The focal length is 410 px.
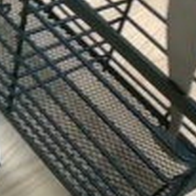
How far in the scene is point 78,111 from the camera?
28.9cm

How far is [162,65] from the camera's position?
344mm

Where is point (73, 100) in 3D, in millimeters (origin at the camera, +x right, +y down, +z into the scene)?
(-17, 1, 295)

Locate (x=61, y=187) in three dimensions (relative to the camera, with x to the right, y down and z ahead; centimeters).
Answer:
(-2.0, 5.2, 24.6)

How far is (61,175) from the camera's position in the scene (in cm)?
22.2

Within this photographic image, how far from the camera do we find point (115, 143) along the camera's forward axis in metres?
0.279

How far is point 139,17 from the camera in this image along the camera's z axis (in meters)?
0.382

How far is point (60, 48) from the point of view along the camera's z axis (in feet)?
1.066

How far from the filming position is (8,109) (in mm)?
236

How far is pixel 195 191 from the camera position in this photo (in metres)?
0.267

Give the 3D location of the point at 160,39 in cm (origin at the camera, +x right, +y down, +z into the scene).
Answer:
(5.7, -5.3, 36.8)

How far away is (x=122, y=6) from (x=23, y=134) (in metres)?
0.199

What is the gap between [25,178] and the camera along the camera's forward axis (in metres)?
0.243
